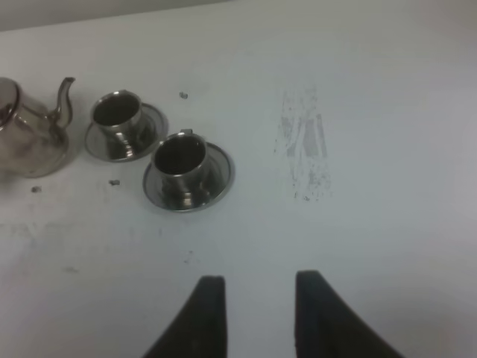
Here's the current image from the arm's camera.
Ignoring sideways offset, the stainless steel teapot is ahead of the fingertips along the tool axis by 359 millimeters.
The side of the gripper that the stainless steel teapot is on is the left.
